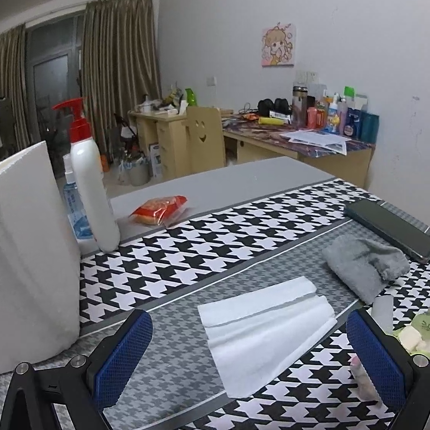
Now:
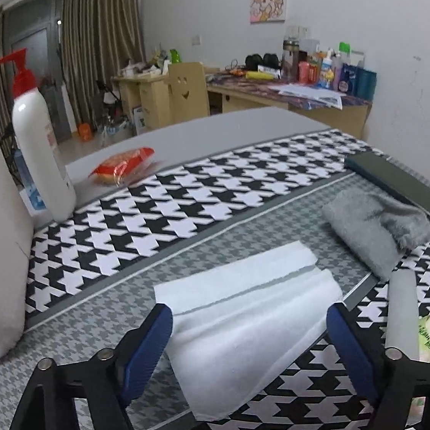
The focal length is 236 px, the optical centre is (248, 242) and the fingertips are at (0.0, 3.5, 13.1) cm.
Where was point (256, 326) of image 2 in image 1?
[271, 333]
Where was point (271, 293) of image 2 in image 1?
[283, 312]
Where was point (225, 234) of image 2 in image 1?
[249, 270]
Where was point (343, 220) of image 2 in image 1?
[336, 260]
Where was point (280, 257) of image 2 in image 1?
[290, 287]
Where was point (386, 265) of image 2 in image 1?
[369, 293]
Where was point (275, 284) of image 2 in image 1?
[286, 306]
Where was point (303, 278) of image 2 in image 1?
[306, 302]
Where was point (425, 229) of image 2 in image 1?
[402, 263]
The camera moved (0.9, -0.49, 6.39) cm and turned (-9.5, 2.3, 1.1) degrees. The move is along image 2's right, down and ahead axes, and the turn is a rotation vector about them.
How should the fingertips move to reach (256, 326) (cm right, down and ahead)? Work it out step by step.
In image 1: (271, 333)
Lens distortion: too large to triangulate
Depth ≈ 12.5 cm
Right of the camera ≈ 0.4 cm
Down from the camera ≈ 4.6 cm
From the fingertips = (right, down, depth) − fingertips = (0.4, 4.6, 12.5) − (0.0, 3.5, 13.1) = (0.4, 1.1, -0.6) cm
Would closing now pinch that exact spot? yes
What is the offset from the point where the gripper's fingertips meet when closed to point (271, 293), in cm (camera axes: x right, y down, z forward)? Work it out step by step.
In image 1: (283, 312)
Lens distortion: too large to triangulate
Depth ≈ 14.2 cm
Right of the camera = (x − centre x) × depth / focal length = (271 − 248) × 14.2 / 236 = 1.4 cm
Down from the camera = (y − centre y) × depth / focal length = (293 − 242) × 14.2 / 236 = 3.1 cm
From the fingertips = (right, down, depth) − fingertips = (1.4, 3.1, 14.2) − (0.0, 3.5, 13.1) = (1.4, -0.4, 1.1) cm
Would closing now pinch that exact spot? maybe
